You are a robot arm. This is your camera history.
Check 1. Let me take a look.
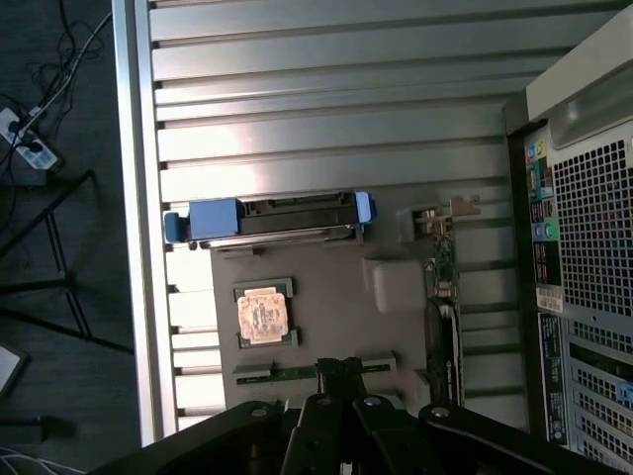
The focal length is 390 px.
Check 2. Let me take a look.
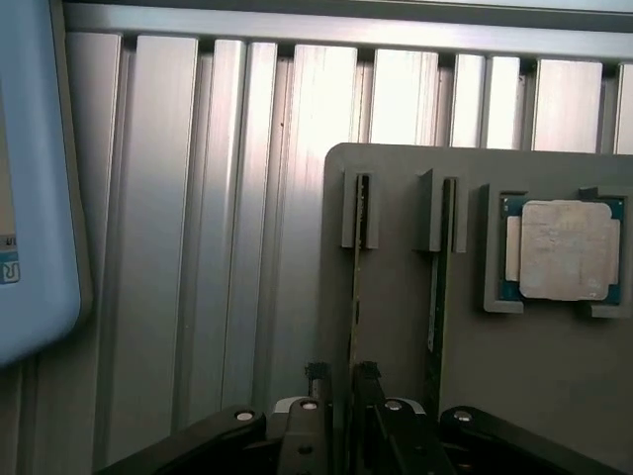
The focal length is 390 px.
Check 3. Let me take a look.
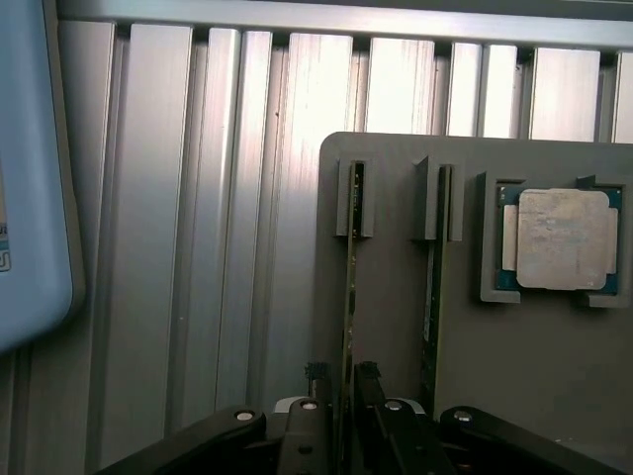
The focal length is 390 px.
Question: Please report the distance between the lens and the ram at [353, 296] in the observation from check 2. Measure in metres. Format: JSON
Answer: {"estimate_m": 0.163}

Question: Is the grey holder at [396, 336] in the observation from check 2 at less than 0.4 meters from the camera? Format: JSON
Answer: {"estimate": true}

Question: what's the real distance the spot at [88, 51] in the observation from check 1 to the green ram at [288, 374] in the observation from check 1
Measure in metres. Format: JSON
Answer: {"estimate_m": 1.329}

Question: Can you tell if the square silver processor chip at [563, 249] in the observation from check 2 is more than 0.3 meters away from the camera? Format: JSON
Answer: {"estimate": false}

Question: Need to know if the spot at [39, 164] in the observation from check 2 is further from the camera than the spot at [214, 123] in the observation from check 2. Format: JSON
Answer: {"estimate": false}

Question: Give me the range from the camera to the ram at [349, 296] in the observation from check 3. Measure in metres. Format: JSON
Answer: {"estimate_m": 0.158}

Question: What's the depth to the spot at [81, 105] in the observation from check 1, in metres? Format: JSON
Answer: {"estimate_m": 1.220}

